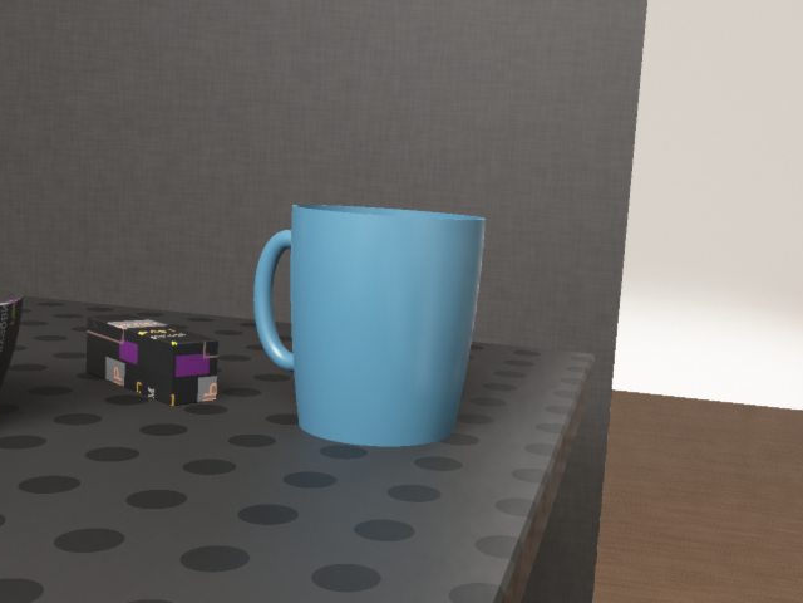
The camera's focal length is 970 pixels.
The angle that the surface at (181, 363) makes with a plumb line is 0°.
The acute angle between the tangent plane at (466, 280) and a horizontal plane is 88°.
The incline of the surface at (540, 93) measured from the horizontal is 90°.
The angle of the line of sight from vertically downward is 83°.
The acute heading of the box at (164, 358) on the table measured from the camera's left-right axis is 47°.
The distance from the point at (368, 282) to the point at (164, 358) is 139 millimetres.
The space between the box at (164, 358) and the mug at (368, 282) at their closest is 22 millimetres.
